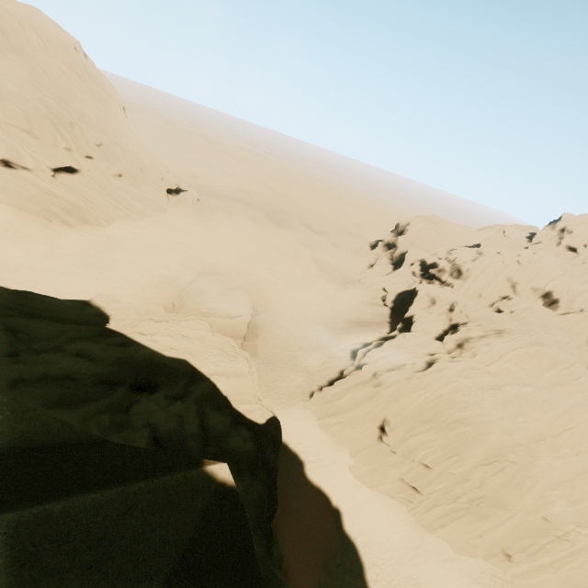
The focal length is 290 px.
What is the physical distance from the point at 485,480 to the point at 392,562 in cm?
996

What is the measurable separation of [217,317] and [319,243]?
40.2 metres

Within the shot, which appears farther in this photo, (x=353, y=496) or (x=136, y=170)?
(x=136, y=170)

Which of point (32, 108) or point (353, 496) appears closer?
point (353, 496)

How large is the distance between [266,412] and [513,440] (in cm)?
2176

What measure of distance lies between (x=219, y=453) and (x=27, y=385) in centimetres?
934

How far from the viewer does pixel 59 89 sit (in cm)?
3647

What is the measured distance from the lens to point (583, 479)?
1071 inches

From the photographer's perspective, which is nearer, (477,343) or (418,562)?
(418,562)

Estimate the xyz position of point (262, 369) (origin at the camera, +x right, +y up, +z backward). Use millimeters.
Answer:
(-3565, -8524, -33062)

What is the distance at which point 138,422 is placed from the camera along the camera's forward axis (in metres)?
13.5

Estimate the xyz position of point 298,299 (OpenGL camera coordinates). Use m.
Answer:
(0.64, -0.92, -45.31)

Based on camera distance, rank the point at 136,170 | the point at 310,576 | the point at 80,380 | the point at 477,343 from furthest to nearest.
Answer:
1. the point at 136,170
2. the point at 477,343
3. the point at 310,576
4. the point at 80,380

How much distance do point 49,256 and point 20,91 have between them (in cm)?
1852

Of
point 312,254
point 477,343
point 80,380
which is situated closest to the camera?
point 80,380

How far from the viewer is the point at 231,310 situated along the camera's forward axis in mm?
32594

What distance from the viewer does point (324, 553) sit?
73.4 ft

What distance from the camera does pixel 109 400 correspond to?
13664 mm

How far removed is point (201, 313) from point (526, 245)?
186 feet

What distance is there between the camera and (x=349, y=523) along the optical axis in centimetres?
2450

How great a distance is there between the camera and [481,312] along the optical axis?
125ft

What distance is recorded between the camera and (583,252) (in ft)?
151

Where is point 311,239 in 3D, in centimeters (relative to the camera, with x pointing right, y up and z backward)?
(404, 1232, -6625)
